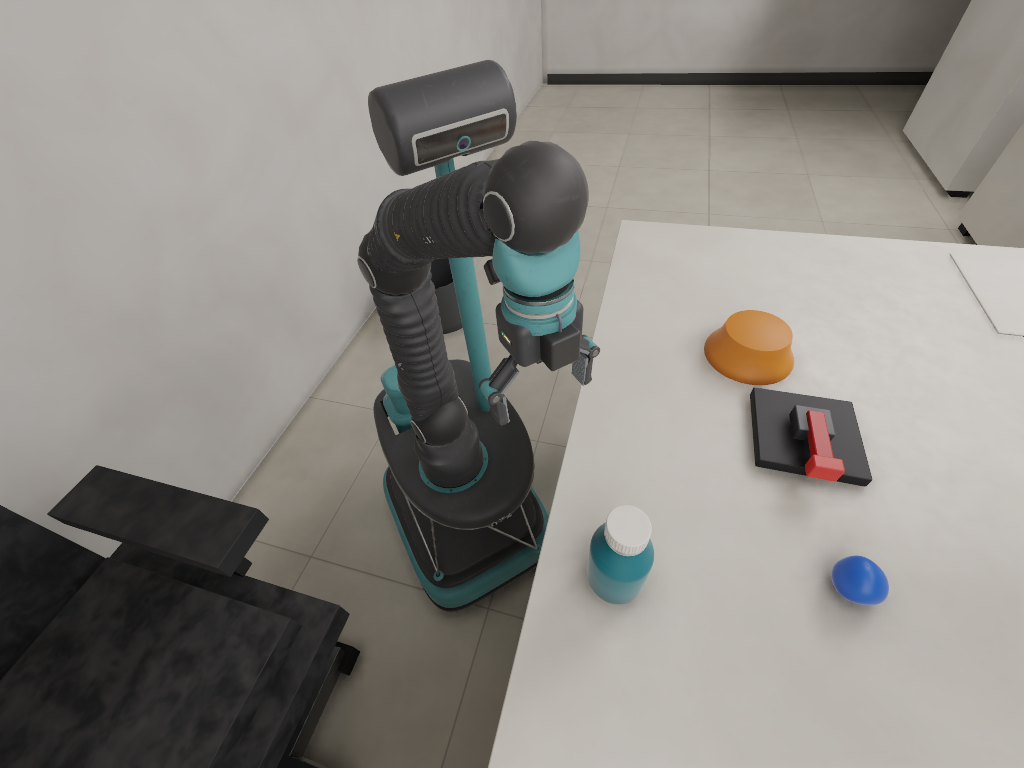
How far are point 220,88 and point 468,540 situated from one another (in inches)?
59.05

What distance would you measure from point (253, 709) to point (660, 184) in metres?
3.202

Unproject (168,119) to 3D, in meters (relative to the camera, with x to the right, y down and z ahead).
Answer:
(-0.915, -0.704, 1.195)

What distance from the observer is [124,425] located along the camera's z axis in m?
1.211

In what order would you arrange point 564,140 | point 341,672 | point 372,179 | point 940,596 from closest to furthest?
point 940,596 < point 341,672 < point 372,179 < point 564,140

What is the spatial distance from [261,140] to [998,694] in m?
2.021

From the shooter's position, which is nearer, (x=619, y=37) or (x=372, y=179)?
(x=372, y=179)

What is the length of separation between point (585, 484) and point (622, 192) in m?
2.713

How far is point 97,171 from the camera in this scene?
1062 millimetres

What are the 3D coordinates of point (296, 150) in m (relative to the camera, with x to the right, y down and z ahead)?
(-0.783, -0.849, 1.631)

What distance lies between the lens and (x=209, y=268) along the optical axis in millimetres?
1376

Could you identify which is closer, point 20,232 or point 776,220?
point 20,232

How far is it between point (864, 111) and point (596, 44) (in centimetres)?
234.4

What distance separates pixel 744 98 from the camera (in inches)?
152.83

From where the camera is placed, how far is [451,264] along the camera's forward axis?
0.895 m

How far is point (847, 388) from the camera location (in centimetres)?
74.8

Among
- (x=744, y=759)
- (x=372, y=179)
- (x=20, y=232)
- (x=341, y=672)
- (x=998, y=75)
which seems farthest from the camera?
(x=998, y=75)

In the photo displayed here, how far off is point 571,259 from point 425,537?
1.084 meters

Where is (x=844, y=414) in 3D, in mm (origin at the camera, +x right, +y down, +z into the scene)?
(512, 47, 691)

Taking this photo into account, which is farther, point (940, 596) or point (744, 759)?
point (940, 596)

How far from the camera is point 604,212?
9.055 ft

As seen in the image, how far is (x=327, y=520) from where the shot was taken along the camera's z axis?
1.522 meters

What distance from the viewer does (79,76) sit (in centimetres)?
100.2
